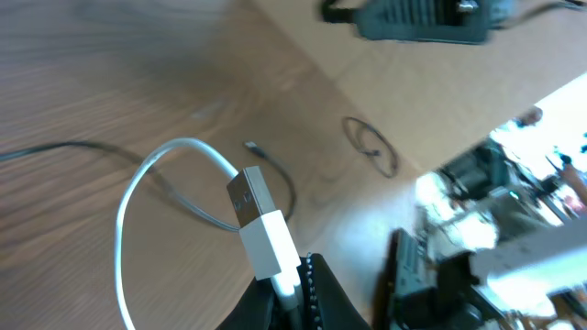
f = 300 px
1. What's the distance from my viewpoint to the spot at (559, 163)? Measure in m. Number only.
2.26
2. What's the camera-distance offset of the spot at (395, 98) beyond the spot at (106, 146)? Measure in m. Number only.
0.51
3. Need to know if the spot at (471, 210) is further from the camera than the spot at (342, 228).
yes
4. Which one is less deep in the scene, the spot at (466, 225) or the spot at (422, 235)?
spot at (422, 235)
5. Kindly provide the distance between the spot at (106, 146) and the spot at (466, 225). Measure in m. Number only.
3.56
